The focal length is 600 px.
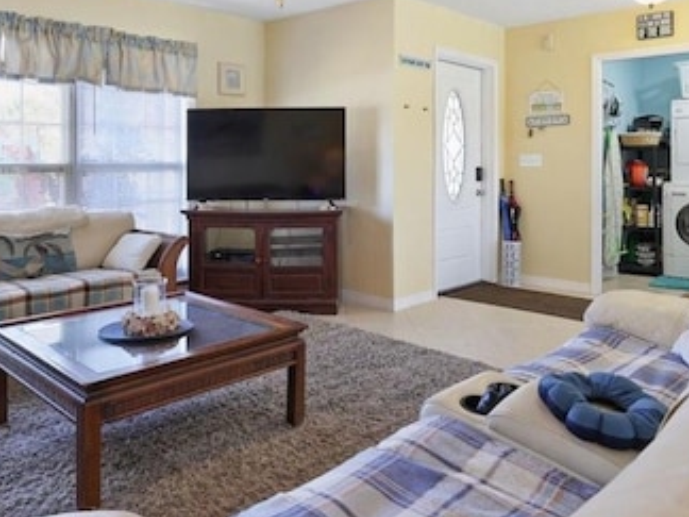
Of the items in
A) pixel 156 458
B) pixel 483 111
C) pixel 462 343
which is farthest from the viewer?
pixel 483 111

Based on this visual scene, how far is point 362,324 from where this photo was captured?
436 cm

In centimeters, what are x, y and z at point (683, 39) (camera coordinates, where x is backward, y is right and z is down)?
(-444, 262, -170)

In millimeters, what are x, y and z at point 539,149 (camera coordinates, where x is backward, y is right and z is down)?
(-5400, 1785, -1014)

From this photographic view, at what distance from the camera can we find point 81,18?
417 centimetres

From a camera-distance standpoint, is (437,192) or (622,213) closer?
(437,192)

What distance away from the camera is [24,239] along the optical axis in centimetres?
379

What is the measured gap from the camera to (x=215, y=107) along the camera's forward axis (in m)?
5.08

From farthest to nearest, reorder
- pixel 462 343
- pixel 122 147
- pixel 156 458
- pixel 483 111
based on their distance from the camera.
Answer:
pixel 483 111
pixel 122 147
pixel 462 343
pixel 156 458

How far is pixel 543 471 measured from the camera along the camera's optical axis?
4.71 ft

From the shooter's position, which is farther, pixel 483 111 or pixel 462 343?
pixel 483 111

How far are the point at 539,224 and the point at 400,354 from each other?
2.55 meters

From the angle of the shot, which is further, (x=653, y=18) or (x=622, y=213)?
(x=622, y=213)

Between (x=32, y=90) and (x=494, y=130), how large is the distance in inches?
152

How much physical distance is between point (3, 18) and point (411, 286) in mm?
3495

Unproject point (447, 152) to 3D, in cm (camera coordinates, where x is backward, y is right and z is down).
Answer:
(-523, 92, -96)

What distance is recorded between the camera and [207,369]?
2.31 m

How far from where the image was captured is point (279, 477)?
89.6 inches

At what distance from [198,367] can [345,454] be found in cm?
67

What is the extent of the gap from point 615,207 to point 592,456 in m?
5.38

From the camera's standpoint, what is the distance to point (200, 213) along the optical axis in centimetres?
464

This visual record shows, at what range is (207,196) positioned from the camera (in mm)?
4758

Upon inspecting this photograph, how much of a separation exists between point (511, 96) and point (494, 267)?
5.32 ft
